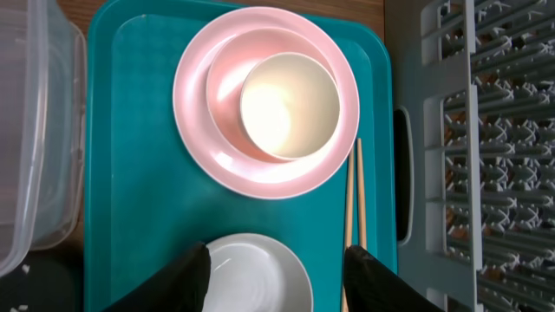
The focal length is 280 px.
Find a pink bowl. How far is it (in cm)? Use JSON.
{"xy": [263, 42], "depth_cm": 25.0}
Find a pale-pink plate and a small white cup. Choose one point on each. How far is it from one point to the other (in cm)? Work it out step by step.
Pale-pink plate: pixel (258, 178), depth ≈ 27.2 cm
Small white cup: pixel (288, 138), depth ≈ 28.1 cm
Difference in the image plane ≈ 4.9 cm
Depth difference = 28.1 - 27.2 = 0.9 cm
Distance = sqrt(difference in the image plane^2 + depth difference^2) = sqrt(4.9^2 + 0.9^2) = 5.0 cm
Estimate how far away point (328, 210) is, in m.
0.306
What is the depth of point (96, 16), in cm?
23.5
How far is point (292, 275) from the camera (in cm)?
26.0
